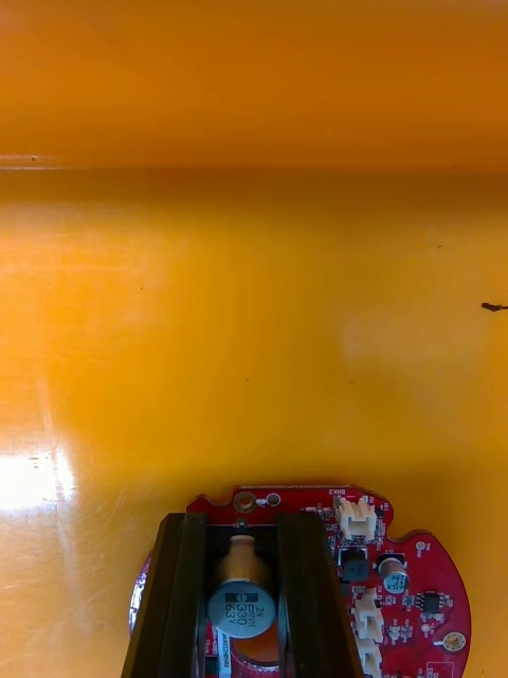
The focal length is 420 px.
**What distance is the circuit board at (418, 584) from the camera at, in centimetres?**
12.0 cm.

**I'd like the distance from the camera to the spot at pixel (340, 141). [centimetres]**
9.5 cm.

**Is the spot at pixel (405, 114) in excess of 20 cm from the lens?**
Nope.

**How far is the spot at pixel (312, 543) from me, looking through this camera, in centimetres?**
10.1 cm.

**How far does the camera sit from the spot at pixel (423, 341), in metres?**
0.108 m.

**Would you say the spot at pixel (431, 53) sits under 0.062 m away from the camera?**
Nope.

